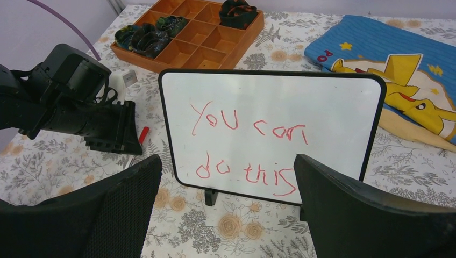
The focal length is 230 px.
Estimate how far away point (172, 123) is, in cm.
37.3
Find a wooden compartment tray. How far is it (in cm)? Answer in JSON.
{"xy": [209, 45], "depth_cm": 60.5}
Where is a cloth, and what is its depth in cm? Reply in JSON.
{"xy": [363, 45], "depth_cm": 52.3}
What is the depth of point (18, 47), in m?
0.61
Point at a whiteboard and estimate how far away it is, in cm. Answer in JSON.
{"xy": [249, 118], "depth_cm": 32.9}
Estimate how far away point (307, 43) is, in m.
0.58
